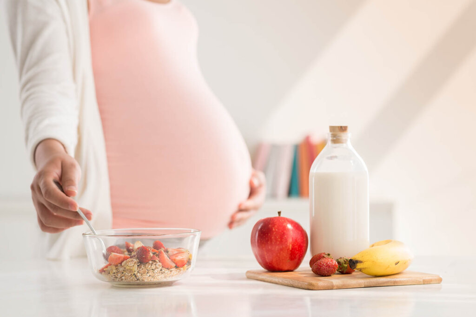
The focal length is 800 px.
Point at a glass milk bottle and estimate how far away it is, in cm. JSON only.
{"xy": [338, 198], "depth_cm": 125.7}
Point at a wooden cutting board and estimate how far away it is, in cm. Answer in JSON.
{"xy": [341, 280], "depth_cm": 115.5}
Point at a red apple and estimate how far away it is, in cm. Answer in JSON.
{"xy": [279, 243], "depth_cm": 124.8}
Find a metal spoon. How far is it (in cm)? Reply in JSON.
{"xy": [85, 220], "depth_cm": 120.9}
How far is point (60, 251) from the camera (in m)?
1.618
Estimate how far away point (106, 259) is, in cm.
115.2
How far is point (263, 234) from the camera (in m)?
1.272
